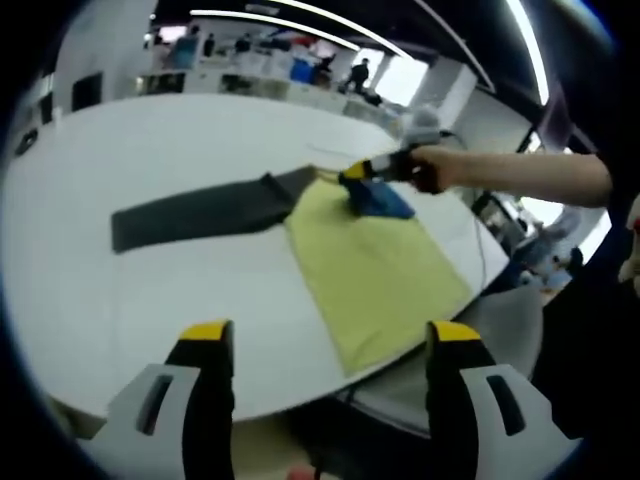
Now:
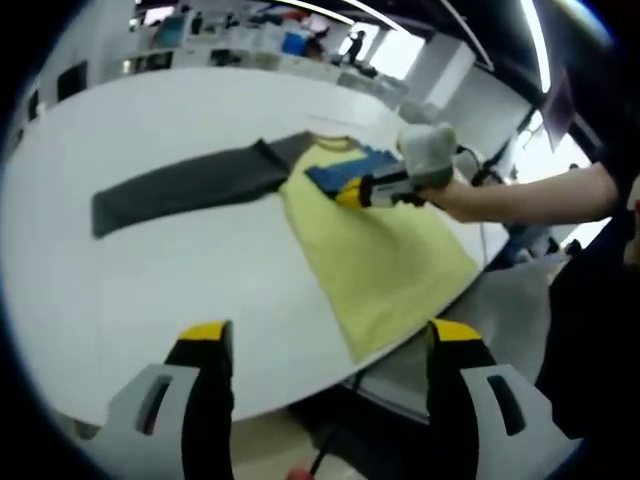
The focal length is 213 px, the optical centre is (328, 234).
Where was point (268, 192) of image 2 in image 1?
[274, 224]
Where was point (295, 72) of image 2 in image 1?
[302, 102]
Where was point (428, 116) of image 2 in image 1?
hidden
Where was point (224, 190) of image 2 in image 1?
[234, 219]
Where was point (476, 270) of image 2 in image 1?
[470, 295]
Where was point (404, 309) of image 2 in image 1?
[396, 330]
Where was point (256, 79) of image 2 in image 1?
[264, 109]
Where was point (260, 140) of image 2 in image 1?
[267, 174]
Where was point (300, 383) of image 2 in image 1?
[295, 391]
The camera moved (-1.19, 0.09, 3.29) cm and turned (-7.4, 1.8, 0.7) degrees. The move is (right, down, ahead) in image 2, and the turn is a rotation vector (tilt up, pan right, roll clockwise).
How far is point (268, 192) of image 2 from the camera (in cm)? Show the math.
Match in image 1: (274, 224)
Lens distortion: small
Corrected for the turn = (274, 224) rotated by (7.4, -1.8, -0.7) degrees = (266, 197)
Disparity in y = 197 - 192 = 5 px, too small to triangulate
Estimated depth ≈ 30.3 cm
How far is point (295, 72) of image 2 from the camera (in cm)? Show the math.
Match in image 1: (302, 102)
Lens distortion: too large to triangulate
Estimated depth ≈ 186.7 cm
